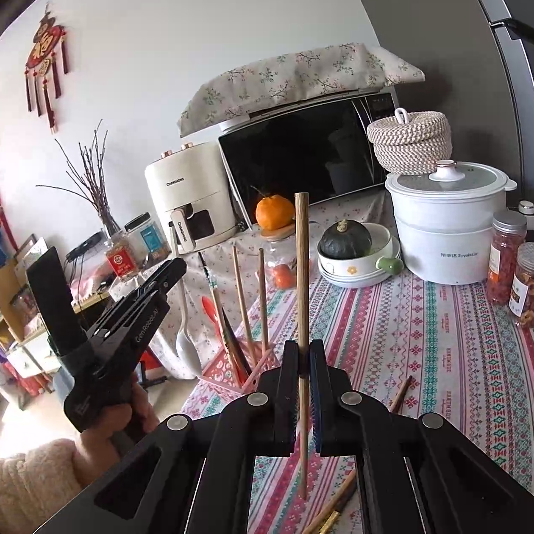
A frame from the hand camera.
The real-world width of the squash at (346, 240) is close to 9.8 centimeters.
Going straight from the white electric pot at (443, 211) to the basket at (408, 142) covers 14.0 centimeters.
